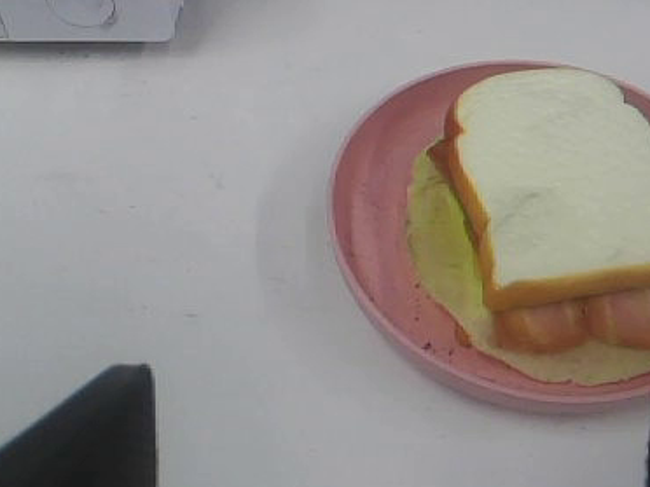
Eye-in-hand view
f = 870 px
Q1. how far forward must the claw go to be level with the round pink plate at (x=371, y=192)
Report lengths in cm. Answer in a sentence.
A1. Projected onto the approach axis, the distance from the fingertips to the round pink plate at (x=371, y=192) comes to 32.2 cm.

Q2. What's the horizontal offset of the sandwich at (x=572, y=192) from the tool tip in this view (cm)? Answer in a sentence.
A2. The TCP must translate sideways to align with the sandwich at (x=572, y=192), by 8.2 cm right.

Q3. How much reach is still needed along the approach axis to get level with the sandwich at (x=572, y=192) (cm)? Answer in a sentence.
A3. The approach depth from the fingertips to the sandwich at (x=572, y=192) is about 27.2 cm.

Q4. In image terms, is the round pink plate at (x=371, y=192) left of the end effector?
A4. Yep

